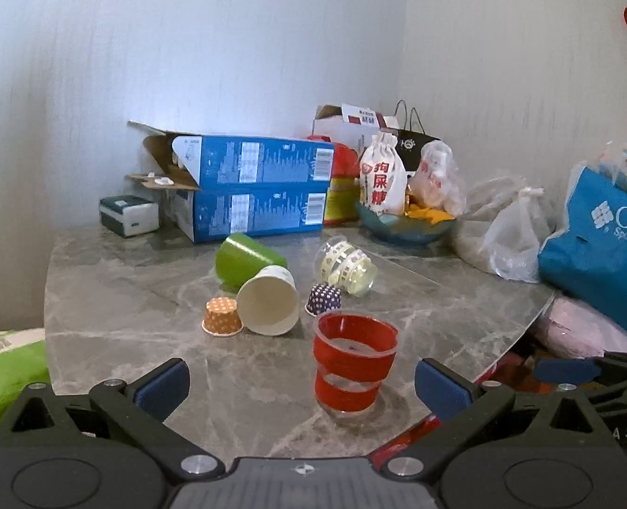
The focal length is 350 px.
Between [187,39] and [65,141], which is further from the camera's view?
[187,39]

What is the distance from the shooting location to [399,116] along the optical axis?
113.7 cm

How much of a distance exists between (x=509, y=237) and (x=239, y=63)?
0.776 metres

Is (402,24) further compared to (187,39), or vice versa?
(402,24)

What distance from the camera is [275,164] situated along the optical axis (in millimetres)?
679

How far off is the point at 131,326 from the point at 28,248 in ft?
1.700

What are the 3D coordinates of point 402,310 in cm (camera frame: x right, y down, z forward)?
(12.5, 7.7, 47.8)

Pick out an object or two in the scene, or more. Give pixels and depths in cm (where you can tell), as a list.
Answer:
- green cup [248, 259]: 45.4 cm
- white paper cup [268, 301]: 37.4 cm
- grey marble table [123, 304]: 40.1 cm
- clear patterned cup [346, 266]
- blue Columbia bag [615, 254]

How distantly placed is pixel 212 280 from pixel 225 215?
0.191 metres

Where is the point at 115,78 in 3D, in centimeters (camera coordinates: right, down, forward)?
(-44.1, -41.0, 62.6)

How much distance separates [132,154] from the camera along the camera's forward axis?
2.354 feet

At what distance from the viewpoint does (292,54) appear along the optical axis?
889 mm

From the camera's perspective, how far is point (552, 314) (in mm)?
587

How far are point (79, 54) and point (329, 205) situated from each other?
702 mm

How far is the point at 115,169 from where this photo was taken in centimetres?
70.3

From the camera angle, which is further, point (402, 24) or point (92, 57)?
point (402, 24)

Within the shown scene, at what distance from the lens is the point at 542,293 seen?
23.61 inches

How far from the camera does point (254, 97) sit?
2.854ft
